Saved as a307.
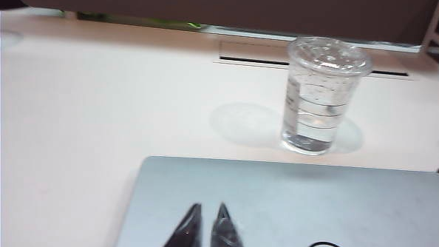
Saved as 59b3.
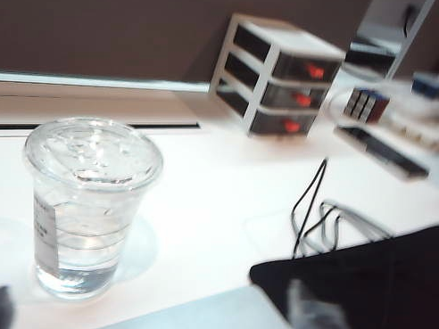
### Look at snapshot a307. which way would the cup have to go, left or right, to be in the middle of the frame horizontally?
left

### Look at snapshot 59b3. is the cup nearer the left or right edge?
left

